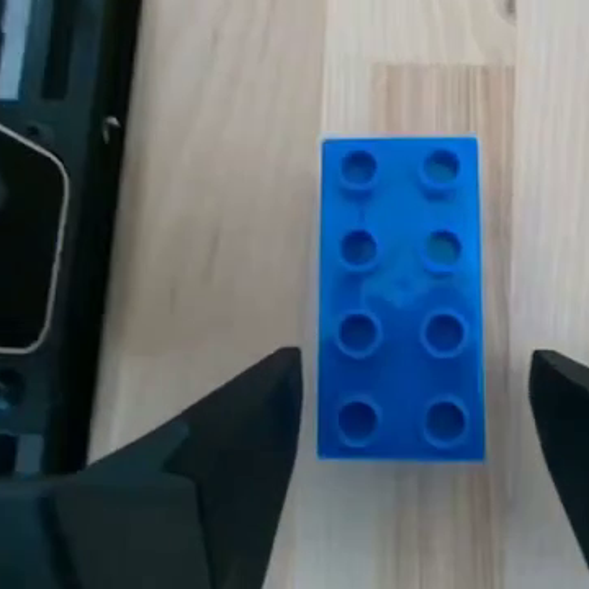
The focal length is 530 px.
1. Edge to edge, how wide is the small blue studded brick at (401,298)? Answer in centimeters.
3.0 cm
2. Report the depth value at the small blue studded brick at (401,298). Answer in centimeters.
9.9 cm
